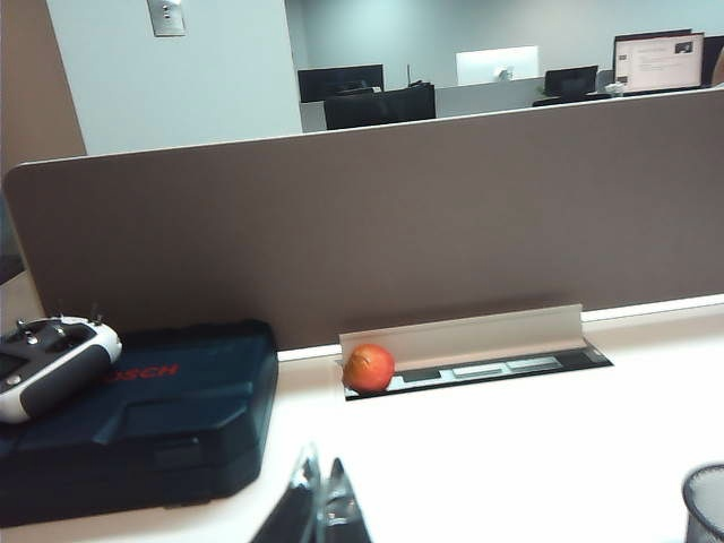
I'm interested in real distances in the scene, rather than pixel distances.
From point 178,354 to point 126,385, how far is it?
0.263 ft

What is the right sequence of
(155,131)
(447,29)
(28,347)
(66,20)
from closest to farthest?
(28,347) → (66,20) → (155,131) → (447,29)

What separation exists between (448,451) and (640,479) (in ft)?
0.631

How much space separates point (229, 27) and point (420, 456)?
1.916m

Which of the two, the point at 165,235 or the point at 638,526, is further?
the point at 165,235

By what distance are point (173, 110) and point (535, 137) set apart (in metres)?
1.608

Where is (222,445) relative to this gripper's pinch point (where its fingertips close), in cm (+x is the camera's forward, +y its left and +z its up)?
(42.9, 14.3, -13.7)

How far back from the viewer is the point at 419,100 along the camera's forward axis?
1686 mm

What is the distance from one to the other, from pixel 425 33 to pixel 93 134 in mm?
3019

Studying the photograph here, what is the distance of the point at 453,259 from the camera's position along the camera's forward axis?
77.2 centimetres

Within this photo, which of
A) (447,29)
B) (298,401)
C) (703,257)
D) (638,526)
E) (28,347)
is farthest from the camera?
(447,29)

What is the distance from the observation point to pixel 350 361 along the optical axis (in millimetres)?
722

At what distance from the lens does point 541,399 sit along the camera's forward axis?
0.655 meters

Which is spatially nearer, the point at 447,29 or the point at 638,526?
the point at 638,526

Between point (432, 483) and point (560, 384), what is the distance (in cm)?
25.1

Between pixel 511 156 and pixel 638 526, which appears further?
pixel 511 156

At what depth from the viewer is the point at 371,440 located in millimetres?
613

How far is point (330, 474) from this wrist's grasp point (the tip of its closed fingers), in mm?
486

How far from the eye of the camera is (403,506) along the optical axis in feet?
1.674

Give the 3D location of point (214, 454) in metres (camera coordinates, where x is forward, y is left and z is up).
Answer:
(0.523, 0.160, -0.184)

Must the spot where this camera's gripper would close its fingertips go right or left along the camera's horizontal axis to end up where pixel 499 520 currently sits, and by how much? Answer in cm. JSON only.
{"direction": "right", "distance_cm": 12.8}

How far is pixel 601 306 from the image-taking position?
2.700 feet

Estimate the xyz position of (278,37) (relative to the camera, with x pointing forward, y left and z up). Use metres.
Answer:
(2.129, 0.383, 0.971)

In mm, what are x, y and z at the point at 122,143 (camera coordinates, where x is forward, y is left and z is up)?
(1850, 892, 465)

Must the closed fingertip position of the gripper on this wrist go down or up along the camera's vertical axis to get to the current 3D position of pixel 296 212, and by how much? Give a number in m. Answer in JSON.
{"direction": "up", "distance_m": 0.124}

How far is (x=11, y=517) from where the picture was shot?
1.739ft

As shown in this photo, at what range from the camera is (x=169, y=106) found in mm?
1920
